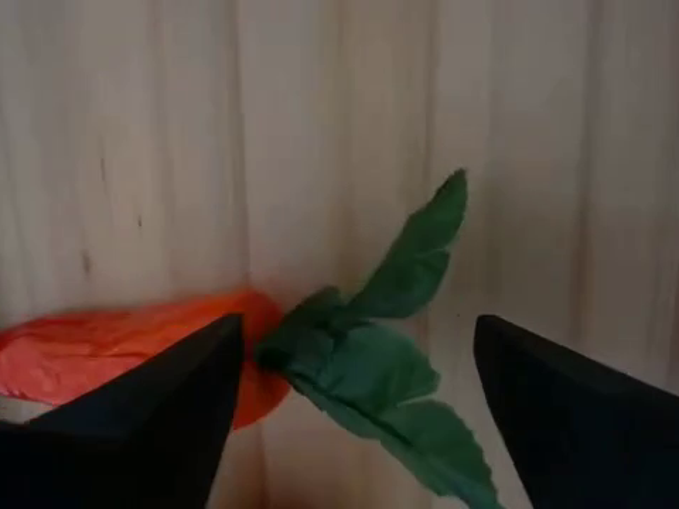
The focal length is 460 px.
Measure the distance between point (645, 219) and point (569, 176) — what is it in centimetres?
2.1

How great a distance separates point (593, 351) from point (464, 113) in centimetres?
7.0

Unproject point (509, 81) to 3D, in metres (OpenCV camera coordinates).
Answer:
(0.042, -0.043, 0.115)

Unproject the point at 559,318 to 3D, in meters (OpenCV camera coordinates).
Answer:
(0.058, 0.017, 0.122)

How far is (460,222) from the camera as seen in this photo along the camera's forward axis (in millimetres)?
123

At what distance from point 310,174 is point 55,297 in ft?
0.360

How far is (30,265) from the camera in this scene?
0.166 meters

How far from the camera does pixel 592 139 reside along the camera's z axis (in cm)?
11.2

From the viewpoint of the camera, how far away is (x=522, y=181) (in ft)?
0.387

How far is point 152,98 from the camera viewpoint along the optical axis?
0.141 meters

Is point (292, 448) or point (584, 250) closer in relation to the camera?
point (584, 250)

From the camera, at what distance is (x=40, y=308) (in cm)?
16.9

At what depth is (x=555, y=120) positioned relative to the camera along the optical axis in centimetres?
11.4

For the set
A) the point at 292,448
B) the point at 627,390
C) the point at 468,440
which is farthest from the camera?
the point at 292,448

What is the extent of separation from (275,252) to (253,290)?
1.5 centimetres

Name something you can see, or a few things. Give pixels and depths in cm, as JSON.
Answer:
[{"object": "toy carrot", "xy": [84, 352], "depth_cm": 12.1}]

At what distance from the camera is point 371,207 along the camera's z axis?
129mm

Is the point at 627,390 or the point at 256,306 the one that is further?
the point at 256,306
